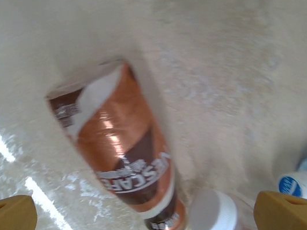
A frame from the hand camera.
Question: Is the brown-labelled bottle located at (120, 157) still farther away than 90 mm along the line the tool tip is pointing? Reply YES or NO.
Answer: NO

Question: The brown-labelled bottle located at (120, 157), left or right of the fingertips, and how much? Reply in plain English.
Answer: Looks like 13 mm to the left.

